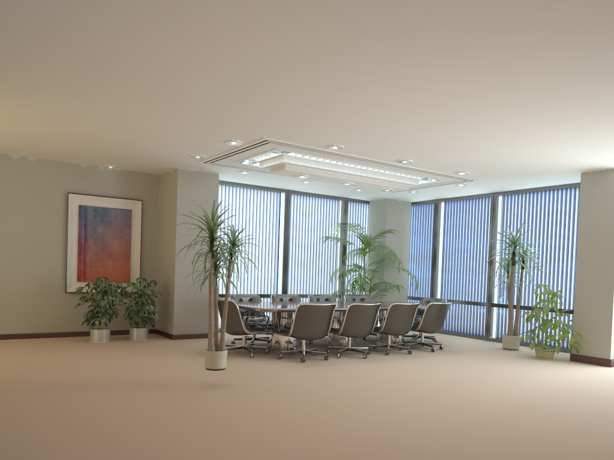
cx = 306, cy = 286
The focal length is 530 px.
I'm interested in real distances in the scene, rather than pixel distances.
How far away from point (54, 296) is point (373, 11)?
25.2ft

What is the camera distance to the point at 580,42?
3830 mm

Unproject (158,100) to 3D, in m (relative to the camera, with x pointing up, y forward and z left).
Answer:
(1.95, 5.53, 1.55)

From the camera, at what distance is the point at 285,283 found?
452 inches

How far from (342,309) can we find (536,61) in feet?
15.8

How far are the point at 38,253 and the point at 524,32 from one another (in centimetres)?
813

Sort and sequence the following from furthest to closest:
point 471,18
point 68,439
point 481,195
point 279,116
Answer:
point 481,195
point 279,116
point 68,439
point 471,18

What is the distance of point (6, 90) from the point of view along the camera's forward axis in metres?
5.37

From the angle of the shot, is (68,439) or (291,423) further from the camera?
(291,423)

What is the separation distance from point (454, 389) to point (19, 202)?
7455 millimetres

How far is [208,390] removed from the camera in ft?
18.5

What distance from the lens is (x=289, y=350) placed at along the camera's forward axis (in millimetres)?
7825

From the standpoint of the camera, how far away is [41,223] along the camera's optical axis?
896 cm

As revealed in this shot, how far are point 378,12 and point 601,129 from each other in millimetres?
3817

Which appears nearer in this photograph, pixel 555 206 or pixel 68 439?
pixel 68 439

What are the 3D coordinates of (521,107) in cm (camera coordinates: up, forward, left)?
(181, 534, -217)

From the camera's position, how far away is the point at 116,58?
444cm

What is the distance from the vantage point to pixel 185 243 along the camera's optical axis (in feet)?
31.0

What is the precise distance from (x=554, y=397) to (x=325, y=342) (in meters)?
4.52

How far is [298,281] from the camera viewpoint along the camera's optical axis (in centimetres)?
1179

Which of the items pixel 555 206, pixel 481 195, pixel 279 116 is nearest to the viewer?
pixel 279 116

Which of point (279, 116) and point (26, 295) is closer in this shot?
point (279, 116)

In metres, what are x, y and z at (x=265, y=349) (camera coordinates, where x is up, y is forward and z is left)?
(-0.98, 8.18, 0.64)
